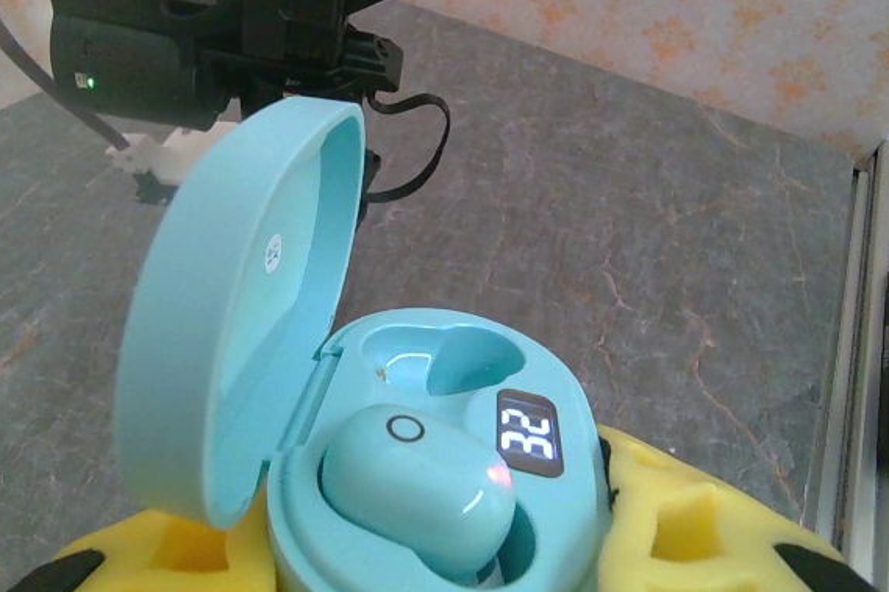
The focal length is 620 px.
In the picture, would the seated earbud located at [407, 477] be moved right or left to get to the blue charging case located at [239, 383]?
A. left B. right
A. left
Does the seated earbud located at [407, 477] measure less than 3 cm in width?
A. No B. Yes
B. Yes
